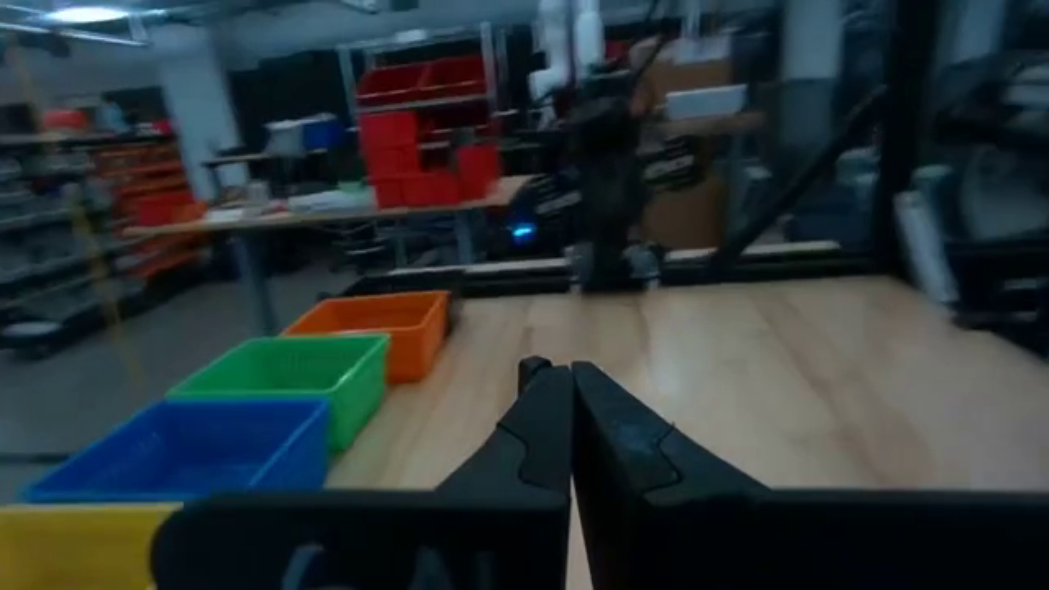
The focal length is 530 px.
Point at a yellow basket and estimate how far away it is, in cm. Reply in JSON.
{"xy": [71, 546], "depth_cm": 31.9}
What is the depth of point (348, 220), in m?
2.46
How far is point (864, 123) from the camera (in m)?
0.69
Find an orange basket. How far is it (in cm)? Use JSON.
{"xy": [366, 312], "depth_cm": 67.0}
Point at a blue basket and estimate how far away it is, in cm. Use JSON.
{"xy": [194, 449], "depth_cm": 44.2}
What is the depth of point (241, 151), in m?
4.78
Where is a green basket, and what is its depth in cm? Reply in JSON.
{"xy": [318, 374], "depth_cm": 55.2}
